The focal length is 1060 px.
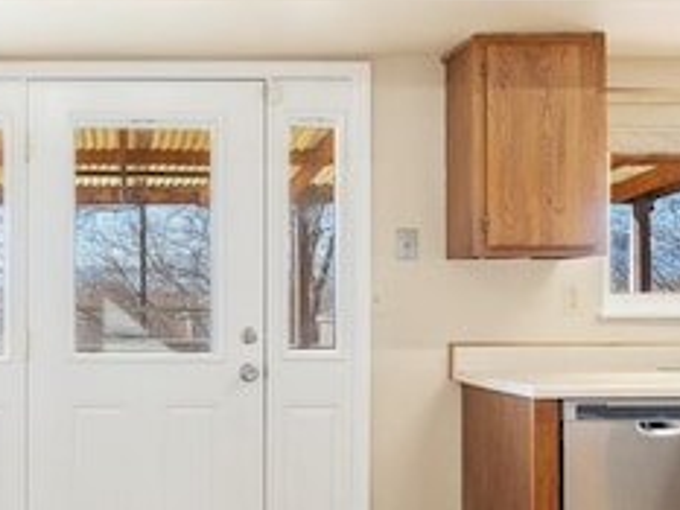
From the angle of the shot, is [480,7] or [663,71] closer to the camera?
[480,7]

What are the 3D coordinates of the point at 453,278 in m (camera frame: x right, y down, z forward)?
(0.41, 0.09, 4.12)

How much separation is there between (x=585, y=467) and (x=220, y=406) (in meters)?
1.29

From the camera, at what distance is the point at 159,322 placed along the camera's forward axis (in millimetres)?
3928

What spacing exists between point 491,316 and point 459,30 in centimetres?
108

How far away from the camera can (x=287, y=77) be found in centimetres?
403

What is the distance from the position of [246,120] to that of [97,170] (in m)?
0.59

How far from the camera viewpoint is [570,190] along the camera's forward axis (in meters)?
3.76

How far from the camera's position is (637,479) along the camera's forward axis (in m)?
3.48

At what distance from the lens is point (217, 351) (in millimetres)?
3963

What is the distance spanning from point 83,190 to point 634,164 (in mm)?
2103

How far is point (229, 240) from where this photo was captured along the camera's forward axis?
13.1 feet

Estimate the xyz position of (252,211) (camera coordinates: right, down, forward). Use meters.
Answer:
(-0.33, -0.16, 3.99)

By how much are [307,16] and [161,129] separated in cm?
80

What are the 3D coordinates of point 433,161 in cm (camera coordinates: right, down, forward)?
(33, -35, 412)

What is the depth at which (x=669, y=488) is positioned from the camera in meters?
3.50

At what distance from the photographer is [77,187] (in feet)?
12.7

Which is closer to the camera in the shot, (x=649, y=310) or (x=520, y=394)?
(x=520, y=394)

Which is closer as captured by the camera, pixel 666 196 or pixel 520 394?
pixel 520 394

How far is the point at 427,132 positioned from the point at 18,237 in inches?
61.9

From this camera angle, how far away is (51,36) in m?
3.56
